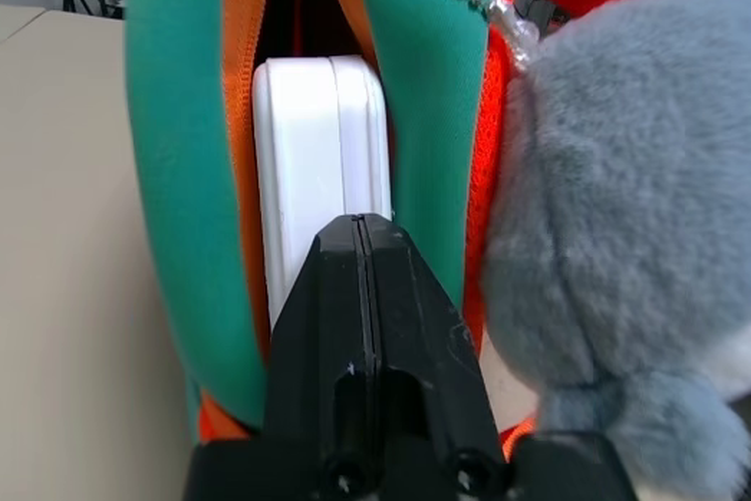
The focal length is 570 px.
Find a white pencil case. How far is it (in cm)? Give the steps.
Location: (318, 161)
Edges: (260, 194), (389, 184)
Size in pixels = sqrt((389 - 260)**2 + (194 - 184)**2) = 129 px
Actual size ~ 2.8 cm
Distance from the camera = focal length * actual size / size in pixels = 570 * 2.8 / 129 = 12.4 cm
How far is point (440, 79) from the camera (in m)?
0.121
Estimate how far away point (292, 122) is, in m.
0.117
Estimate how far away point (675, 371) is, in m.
0.096
